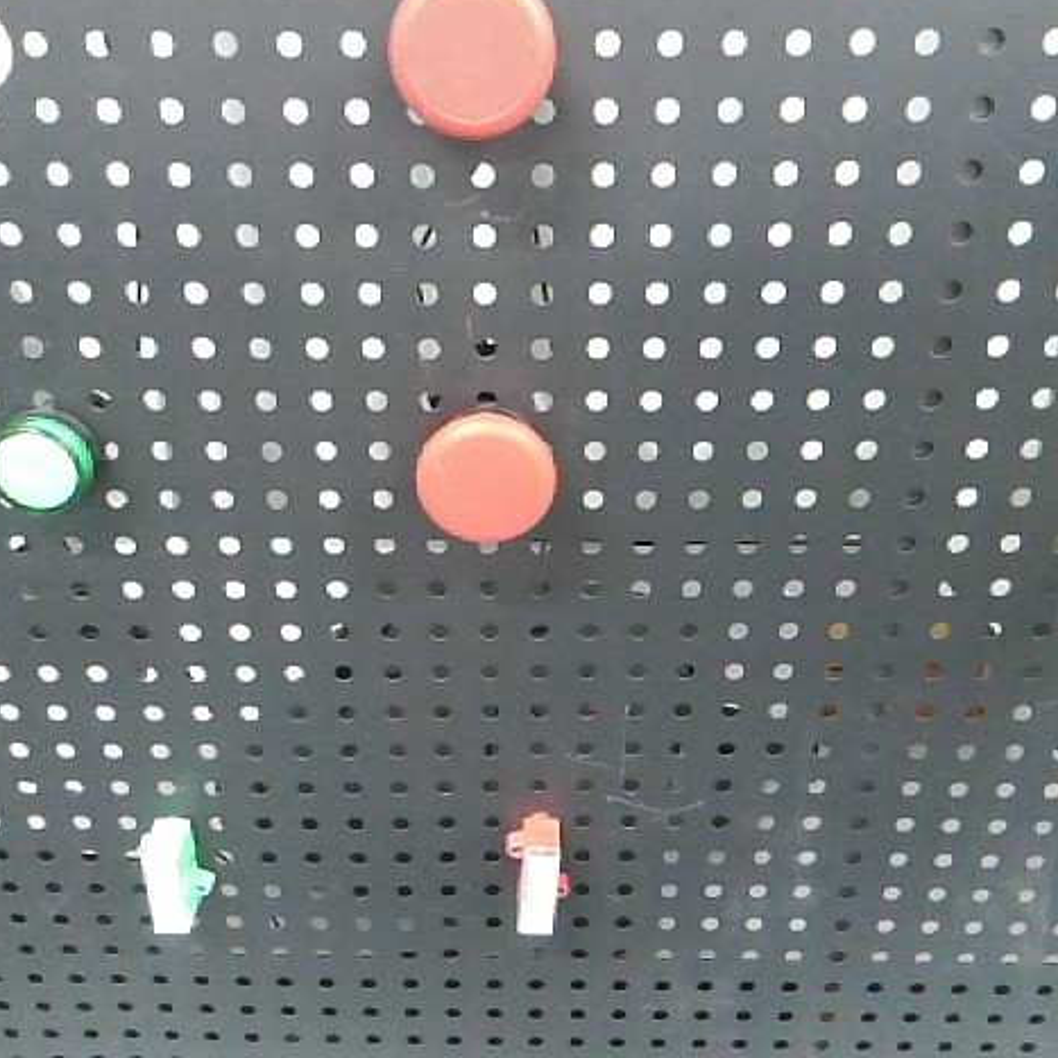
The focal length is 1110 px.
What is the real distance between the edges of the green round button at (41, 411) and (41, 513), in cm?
2.9
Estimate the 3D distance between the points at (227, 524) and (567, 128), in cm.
15.2
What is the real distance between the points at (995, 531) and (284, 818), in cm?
25.3
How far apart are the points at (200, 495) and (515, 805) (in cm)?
15.2
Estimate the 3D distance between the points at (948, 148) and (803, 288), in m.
0.050
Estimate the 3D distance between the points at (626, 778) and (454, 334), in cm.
16.6
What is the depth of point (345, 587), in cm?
34.7
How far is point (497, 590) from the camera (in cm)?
34.8
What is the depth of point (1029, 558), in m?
0.344
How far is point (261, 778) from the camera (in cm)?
37.9
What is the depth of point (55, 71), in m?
0.282
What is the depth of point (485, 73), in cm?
25.9
